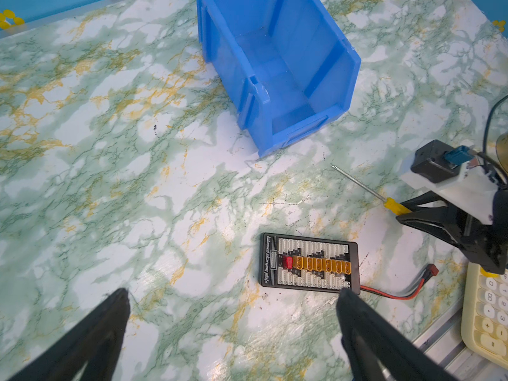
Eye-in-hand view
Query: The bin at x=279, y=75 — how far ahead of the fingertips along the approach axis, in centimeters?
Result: 36.4 centimetres.
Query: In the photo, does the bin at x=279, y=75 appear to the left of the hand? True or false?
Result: False.
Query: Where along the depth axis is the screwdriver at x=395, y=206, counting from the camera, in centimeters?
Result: 32.2 centimetres.
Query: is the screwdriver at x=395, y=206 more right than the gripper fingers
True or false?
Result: True.
